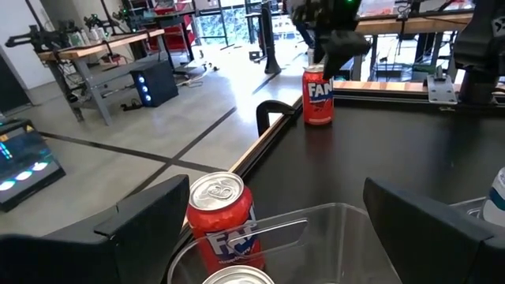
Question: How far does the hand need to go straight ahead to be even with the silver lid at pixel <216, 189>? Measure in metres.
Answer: That'd be 0.119 metres.

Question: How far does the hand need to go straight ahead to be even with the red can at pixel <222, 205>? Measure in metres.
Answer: That'd be 0.098 metres.

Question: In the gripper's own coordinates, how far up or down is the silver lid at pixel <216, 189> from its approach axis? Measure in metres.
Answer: It's 0.069 metres down in the gripper's frame.

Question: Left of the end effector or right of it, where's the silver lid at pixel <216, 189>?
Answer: It's left for the silver lid at pixel <216, 189>.

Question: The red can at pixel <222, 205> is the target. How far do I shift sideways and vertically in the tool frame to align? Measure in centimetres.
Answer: Move the gripper 4.0 centimetres to the left and 7.2 centimetres down.

